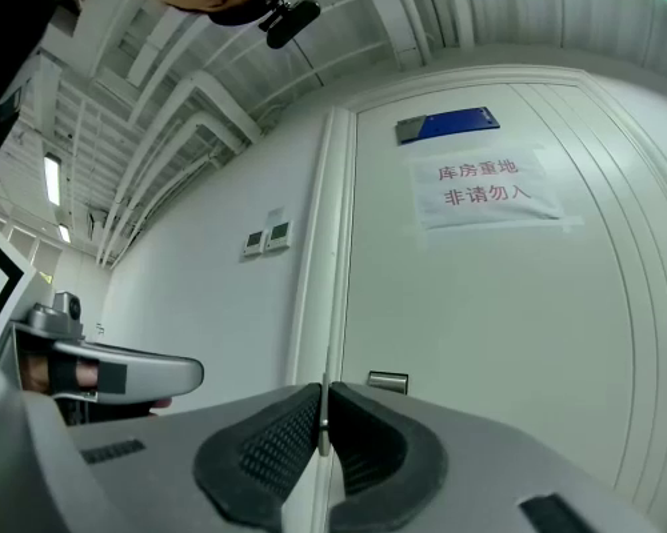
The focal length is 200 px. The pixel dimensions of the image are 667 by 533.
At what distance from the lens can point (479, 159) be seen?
1.290 ft

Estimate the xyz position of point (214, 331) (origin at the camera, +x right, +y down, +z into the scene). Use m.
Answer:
(-0.397, 0.208, 0.583)

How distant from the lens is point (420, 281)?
361 millimetres

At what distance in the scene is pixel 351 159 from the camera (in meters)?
0.586

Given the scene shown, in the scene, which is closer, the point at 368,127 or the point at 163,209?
the point at 368,127

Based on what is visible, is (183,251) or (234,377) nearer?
(234,377)

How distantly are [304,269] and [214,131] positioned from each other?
1.127 meters

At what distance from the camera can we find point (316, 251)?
0.478 meters

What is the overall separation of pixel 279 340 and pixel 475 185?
56.7 centimetres

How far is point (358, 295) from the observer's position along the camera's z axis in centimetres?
41.0

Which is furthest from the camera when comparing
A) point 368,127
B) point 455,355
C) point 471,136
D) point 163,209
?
point 163,209

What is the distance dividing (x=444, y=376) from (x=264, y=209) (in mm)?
717

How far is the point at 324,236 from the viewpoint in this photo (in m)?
0.490

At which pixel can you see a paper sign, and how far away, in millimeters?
(484, 183), 368 millimeters

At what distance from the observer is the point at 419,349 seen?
314mm

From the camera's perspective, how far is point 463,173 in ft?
1.311

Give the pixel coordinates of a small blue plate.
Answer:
(448, 125)

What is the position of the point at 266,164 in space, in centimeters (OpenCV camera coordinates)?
(-30.5, -47.4, 85.8)

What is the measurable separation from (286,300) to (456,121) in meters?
0.682
